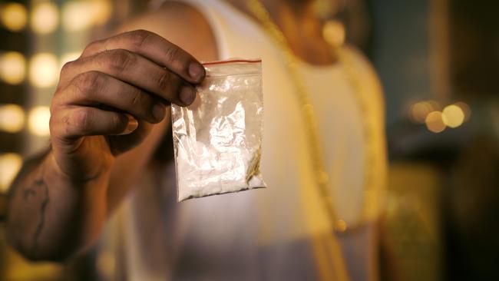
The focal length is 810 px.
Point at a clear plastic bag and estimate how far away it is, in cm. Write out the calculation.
Pixel: (220, 131)
Edge pixels: (203, 196), (239, 59)
Size in the image = sqrt((239 - 203)^2 + (196 - 59)^2) = 142 px
True size: about 8.3 cm
Depth = focal length * true size / size in the image = 810 * 8.3 / 142 = 47.3 cm
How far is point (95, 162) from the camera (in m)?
0.509
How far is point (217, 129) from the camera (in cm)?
47.5
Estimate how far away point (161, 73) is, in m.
0.461
